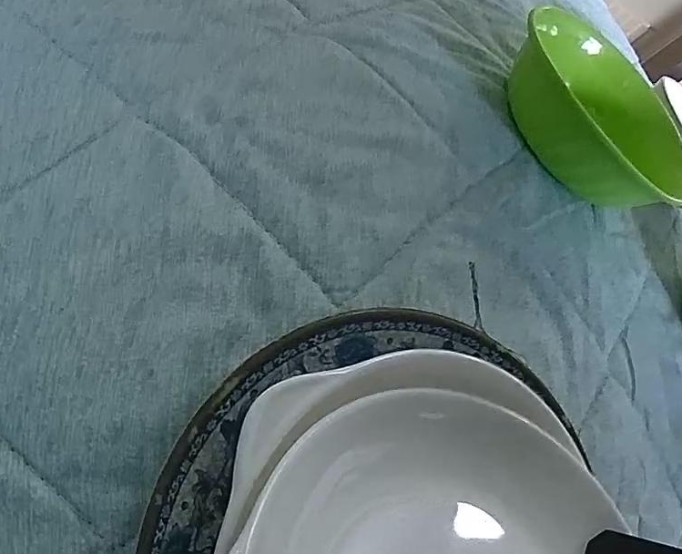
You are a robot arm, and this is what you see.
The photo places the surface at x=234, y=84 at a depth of twenty-one centimetres.
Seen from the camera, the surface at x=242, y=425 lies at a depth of thirteen centimetres.
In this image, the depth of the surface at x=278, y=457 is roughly thirteen centimetres.
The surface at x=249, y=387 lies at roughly fourteen centimetres from the camera.
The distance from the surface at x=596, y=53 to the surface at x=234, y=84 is twenty-three centimetres.
